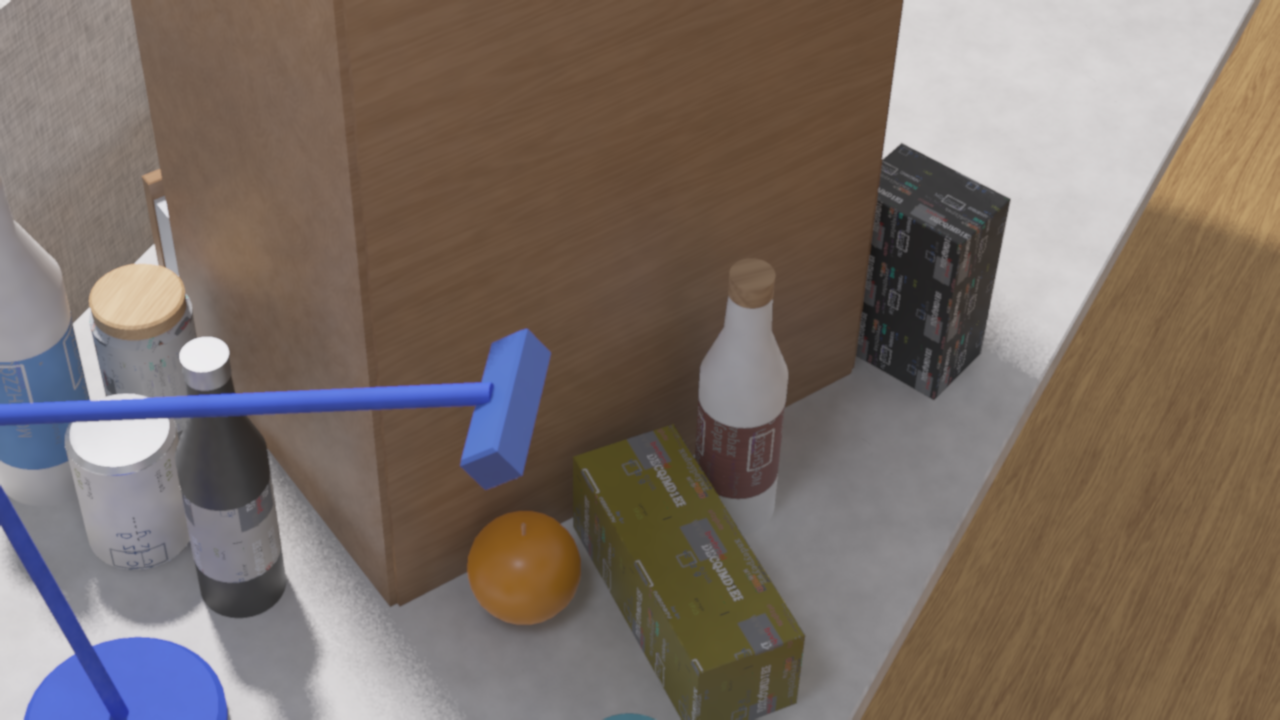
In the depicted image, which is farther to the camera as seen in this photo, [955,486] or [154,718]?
[955,486]

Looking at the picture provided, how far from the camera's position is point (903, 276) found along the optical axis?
1.62 metres

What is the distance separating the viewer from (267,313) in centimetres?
148.7

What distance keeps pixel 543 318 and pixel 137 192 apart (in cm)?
62.4

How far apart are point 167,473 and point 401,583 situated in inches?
6.91

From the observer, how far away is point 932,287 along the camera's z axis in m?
1.61

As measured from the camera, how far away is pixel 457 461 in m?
1.47

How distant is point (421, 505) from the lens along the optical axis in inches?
57.93

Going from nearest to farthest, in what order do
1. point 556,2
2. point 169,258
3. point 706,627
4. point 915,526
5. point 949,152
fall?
1. point 556,2
2. point 706,627
3. point 915,526
4. point 169,258
5. point 949,152

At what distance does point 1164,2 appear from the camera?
203.5cm

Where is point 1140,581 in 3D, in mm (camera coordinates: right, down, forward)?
(535, 237, 2354)

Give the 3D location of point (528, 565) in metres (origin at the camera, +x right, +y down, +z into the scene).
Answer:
(-0.075, 0.137, 1.474)

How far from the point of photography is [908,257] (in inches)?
63.17

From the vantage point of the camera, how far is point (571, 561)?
4.894ft

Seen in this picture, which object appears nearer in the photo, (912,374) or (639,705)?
(639,705)

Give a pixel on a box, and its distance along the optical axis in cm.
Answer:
[686, 579], 145.4 cm

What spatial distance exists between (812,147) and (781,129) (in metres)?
0.04

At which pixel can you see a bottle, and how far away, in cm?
[228,495], 142.7 cm

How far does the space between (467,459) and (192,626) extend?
45.0cm
